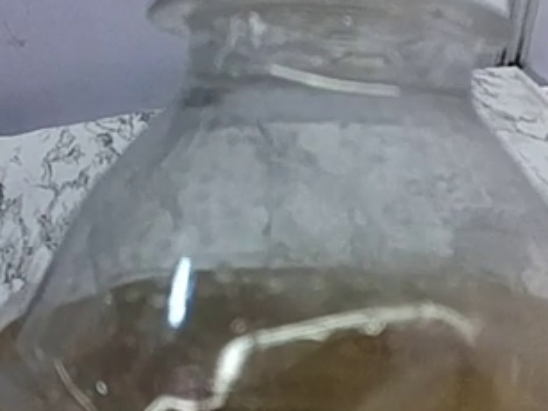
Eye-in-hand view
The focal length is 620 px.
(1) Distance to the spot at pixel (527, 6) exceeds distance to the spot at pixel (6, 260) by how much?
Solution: 0.261 metres
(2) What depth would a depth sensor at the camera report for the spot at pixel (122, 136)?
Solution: 0.621 metres
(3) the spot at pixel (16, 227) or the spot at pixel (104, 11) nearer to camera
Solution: the spot at pixel (16, 227)
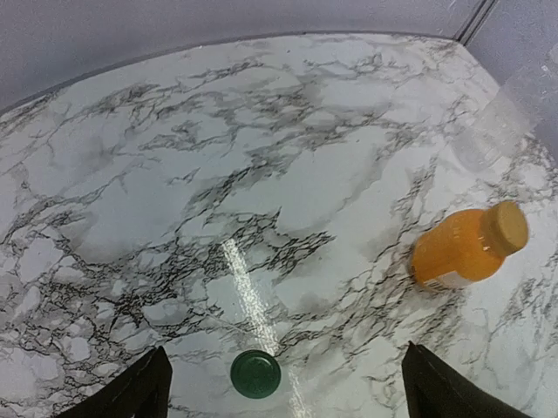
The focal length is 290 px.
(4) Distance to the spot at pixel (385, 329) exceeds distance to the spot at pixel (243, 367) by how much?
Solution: 0.040 metres
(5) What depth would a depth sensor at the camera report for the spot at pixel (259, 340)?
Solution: 0.227 metres
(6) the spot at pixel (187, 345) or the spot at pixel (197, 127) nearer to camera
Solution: the spot at pixel (187, 345)
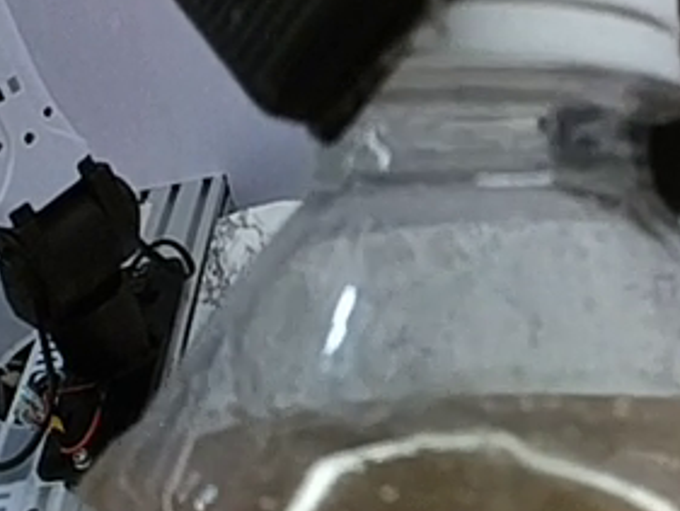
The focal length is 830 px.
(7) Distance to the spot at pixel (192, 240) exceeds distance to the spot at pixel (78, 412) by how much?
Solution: 0.149 metres
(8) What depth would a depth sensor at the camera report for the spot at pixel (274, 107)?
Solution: 0.050 metres
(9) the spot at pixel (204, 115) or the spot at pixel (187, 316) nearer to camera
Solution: the spot at pixel (187, 316)
